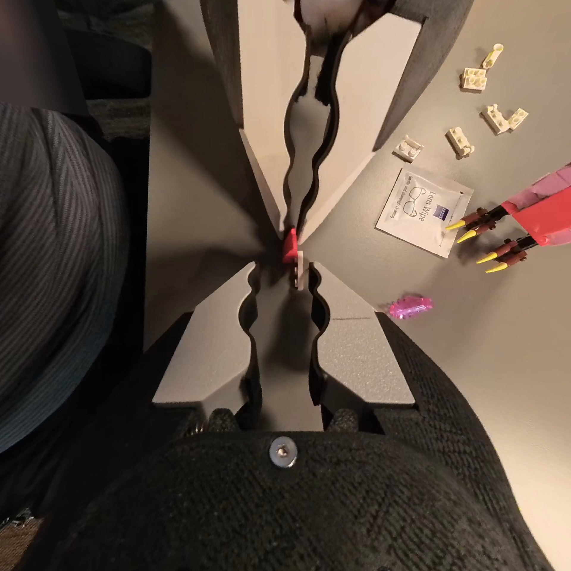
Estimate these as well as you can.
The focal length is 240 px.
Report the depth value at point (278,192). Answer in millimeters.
About 123mm.

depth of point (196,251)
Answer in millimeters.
About 158mm.

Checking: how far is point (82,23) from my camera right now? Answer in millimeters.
About 779mm.

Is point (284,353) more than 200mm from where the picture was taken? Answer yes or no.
No.

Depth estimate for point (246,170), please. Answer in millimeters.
About 172mm.

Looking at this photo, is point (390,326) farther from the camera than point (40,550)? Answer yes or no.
Yes.

